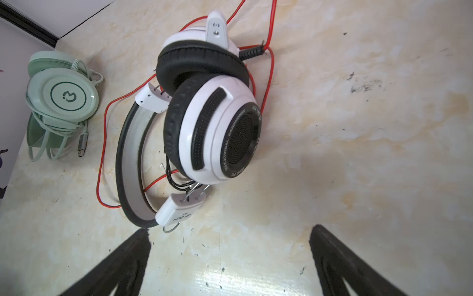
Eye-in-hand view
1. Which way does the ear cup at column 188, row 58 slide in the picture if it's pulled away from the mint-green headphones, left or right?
right
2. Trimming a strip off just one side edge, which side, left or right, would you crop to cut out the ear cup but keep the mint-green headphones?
right
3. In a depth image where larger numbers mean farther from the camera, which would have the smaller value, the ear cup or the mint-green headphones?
the ear cup
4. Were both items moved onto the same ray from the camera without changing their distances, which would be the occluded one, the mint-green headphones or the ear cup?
the mint-green headphones
